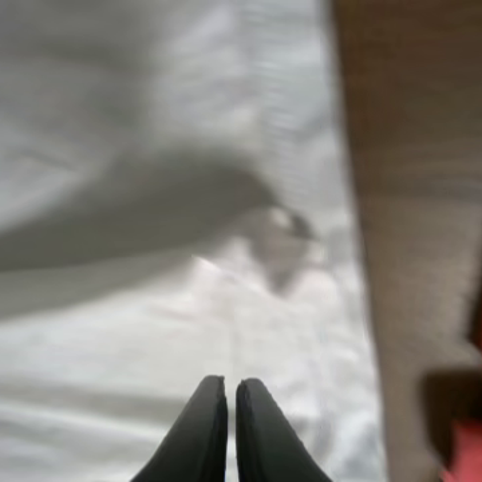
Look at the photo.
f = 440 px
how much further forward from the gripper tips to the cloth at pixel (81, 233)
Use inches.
3.0 inches.

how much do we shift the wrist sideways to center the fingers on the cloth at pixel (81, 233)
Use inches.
I'd say 2.2 inches left.

